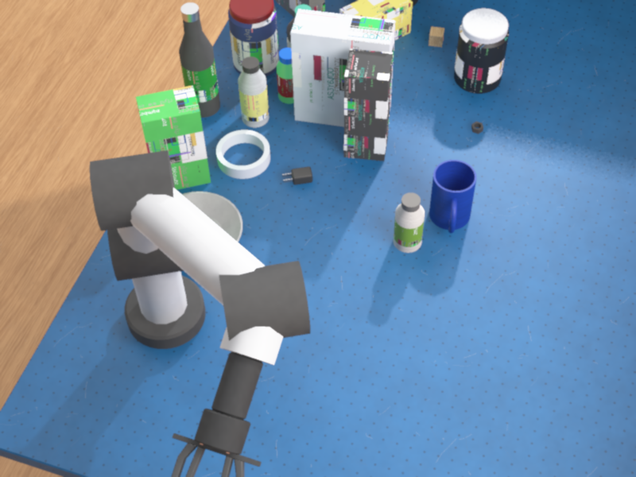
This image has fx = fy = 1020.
<question>How far away from the viewer does the box at (329, 60) sit?
(A) 115 cm (B) 263 cm (C) 76 cm (D) 174 cm</question>
<answer>(D) 174 cm</answer>
<question>Can you tell me whether the bottle at (285, 76) or point (39, 415) is closer to the camera?
(A) the bottle at (285, 76) (B) point (39, 415)</question>
<answer>(B) point (39, 415)</answer>
<question>Which of point (56, 112) or point (149, 205) is the shorter distance from the camera?
(A) point (56, 112) (B) point (149, 205)</question>
<answer>(B) point (149, 205)</answer>
